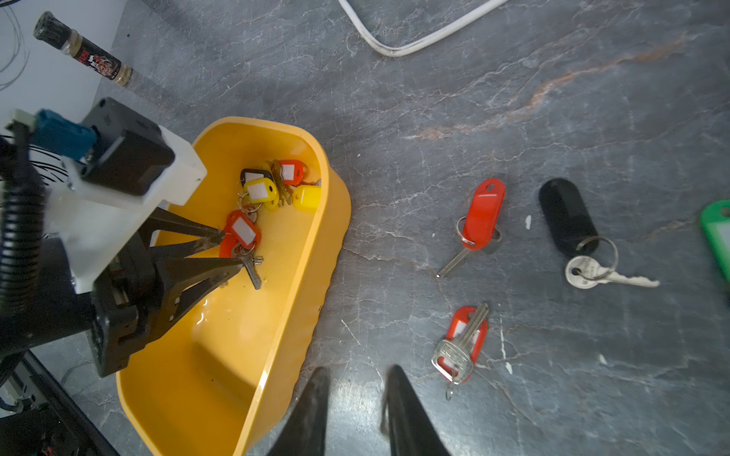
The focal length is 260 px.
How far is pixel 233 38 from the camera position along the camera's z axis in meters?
0.36

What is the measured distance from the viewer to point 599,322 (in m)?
0.15

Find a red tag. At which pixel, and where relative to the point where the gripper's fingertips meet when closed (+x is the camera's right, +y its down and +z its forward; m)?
(482,215), offset (0.084, -0.058, 0.079)

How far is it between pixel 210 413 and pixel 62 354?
35.8cm

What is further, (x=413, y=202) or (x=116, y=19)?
(x=116, y=19)

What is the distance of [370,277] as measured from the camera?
21.1 centimetres

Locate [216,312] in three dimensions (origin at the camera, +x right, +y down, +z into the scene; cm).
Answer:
(-14.9, 8.4, 26.9)

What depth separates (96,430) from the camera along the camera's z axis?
319 millimetres

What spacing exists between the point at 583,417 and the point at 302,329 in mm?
178

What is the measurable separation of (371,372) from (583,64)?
0.26 meters

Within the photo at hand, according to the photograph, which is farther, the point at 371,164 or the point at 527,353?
the point at 371,164

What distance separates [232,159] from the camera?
254 mm

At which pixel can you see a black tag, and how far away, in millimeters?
[567,217], 160 millimeters

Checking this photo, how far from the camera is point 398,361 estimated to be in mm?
190

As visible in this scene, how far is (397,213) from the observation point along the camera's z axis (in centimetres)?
21.2

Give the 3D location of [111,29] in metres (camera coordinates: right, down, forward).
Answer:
(-0.524, -0.391, 0.543)

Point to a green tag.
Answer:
(717, 233)

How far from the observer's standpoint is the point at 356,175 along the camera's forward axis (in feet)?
0.77

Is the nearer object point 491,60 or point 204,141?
point 491,60

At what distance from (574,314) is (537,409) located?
58 mm
